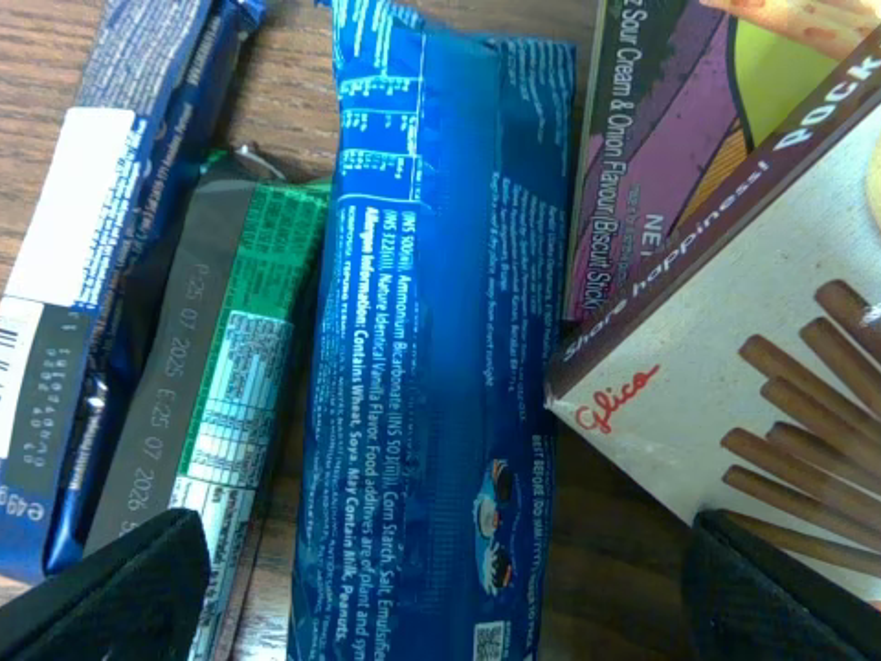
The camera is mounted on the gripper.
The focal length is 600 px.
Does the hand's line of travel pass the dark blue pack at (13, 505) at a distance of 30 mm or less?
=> No
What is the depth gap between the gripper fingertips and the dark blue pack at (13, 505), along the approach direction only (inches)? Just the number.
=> 0.6
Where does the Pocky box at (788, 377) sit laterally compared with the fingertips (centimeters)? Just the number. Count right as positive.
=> 4.6
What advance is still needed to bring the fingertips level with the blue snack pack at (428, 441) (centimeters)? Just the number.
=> 0.6
